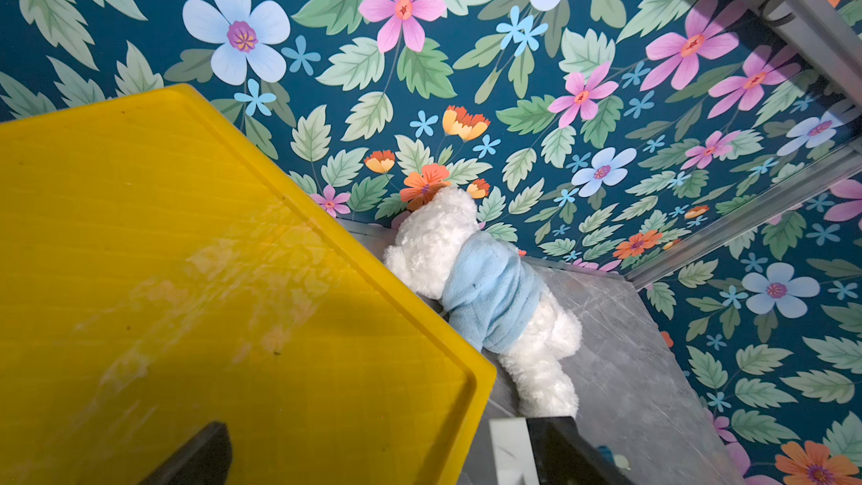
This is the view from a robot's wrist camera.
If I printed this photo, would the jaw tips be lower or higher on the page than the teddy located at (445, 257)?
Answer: lower
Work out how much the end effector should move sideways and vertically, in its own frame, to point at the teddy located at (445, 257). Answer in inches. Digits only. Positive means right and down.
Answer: [2, 3]
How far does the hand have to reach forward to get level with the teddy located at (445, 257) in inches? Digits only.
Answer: 11
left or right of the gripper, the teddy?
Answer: right
